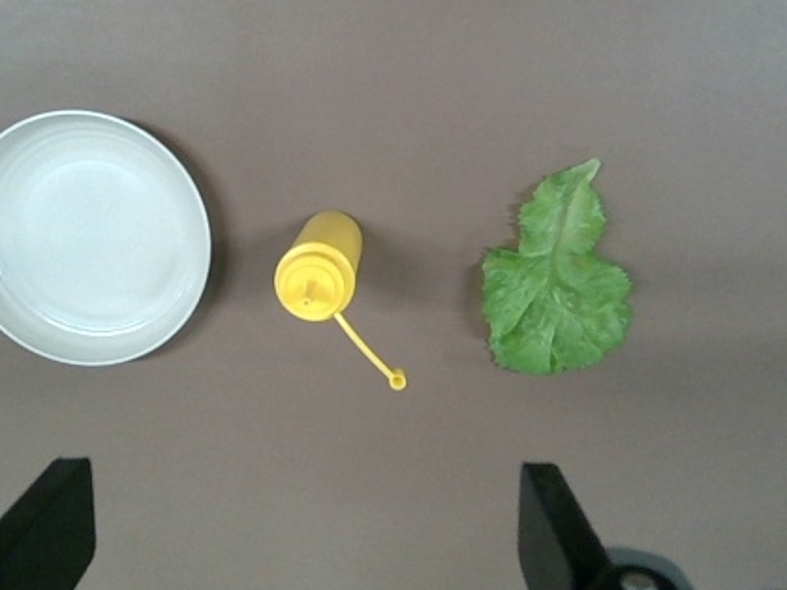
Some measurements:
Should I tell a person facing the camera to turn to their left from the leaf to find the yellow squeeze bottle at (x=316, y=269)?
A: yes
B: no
B
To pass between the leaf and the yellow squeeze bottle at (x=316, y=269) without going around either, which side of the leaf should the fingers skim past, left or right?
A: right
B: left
B
